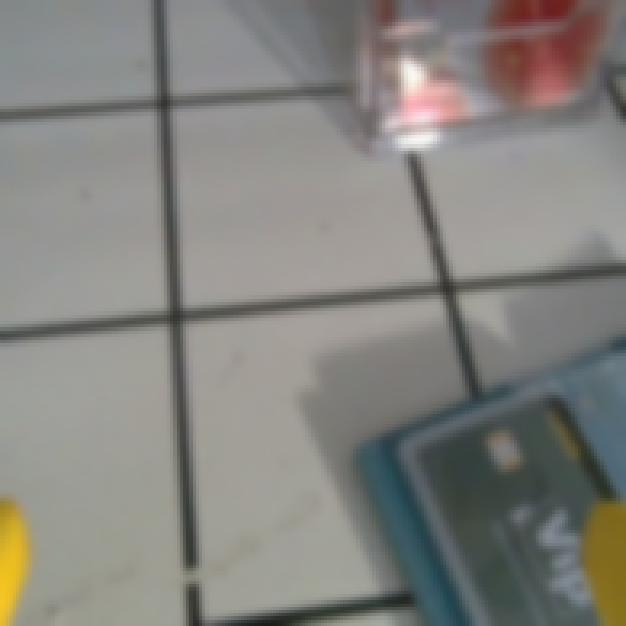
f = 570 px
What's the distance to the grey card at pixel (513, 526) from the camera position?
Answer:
0.167 m
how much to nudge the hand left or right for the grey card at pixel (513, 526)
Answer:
Right: 0.063 m
